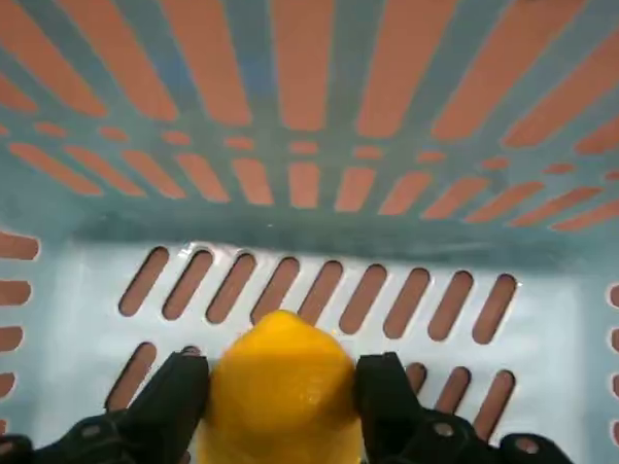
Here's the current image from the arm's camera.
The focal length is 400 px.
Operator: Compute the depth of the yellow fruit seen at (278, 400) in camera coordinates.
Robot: Approx. 12.3 centimetres
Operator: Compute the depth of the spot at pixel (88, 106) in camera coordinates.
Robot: Approx. 10.7 centimetres
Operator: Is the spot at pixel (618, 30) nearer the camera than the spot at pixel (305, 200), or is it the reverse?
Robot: The spot at pixel (618, 30)
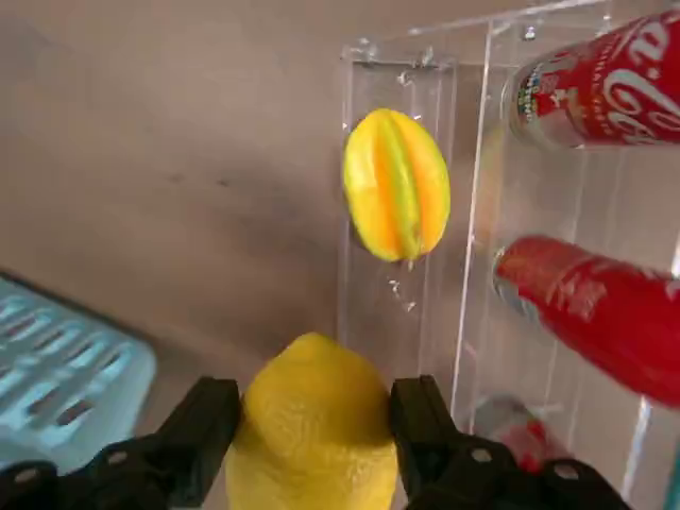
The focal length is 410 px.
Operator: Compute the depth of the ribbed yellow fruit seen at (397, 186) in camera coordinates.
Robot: Approx. 25.5 centimetres
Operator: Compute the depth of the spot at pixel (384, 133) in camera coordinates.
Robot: Approx. 25.9 centimetres
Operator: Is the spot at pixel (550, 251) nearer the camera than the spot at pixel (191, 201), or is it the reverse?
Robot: The spot at pixel (550, 251)
